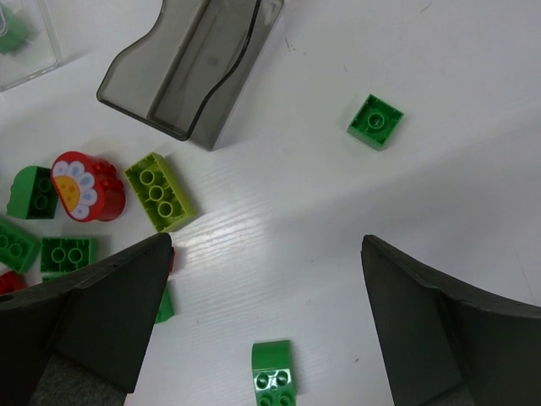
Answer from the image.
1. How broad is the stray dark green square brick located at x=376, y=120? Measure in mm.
32 mm
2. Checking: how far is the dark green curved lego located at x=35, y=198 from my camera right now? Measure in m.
0.289 m
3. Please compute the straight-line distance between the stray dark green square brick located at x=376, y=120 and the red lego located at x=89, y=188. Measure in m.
0.245 m
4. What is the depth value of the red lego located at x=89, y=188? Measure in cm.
27.5 cm
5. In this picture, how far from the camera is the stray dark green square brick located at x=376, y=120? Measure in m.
0.273 m
